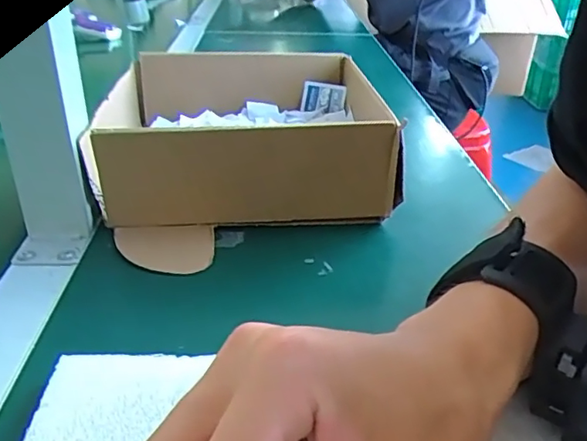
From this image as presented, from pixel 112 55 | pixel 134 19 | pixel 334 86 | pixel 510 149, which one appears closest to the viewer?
pixel 334 86

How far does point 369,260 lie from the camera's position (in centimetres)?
36.2

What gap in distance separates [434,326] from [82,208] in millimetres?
261

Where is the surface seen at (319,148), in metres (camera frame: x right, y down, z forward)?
(0.017, -0.048, 0.374)

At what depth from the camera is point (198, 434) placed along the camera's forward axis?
0.157m

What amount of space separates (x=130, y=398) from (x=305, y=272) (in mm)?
140

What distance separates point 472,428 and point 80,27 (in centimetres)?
95.5

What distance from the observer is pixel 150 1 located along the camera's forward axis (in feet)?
4.855

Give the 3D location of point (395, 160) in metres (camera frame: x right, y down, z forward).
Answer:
(0.068, -0.040, 0.376)

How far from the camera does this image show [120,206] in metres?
0.375

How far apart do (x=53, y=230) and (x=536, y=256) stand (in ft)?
0.972

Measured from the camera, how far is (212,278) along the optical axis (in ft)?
1.142

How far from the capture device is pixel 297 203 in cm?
39.0

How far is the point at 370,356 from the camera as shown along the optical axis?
0.538ft

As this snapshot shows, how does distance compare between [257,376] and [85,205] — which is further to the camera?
[85,205]

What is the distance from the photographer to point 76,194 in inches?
14.56

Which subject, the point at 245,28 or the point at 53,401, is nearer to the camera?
the point at 53,401

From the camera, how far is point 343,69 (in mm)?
546

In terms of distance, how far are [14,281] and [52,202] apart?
59mm

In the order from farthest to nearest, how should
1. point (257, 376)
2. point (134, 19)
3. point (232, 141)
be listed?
point (134, 19) > point (232, 141) > point (257, 376)

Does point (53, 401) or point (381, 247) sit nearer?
point (53, 401)

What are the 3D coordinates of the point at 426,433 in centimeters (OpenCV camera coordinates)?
(3.7, 5.8, 15.5)

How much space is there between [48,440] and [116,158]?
18.4 cm
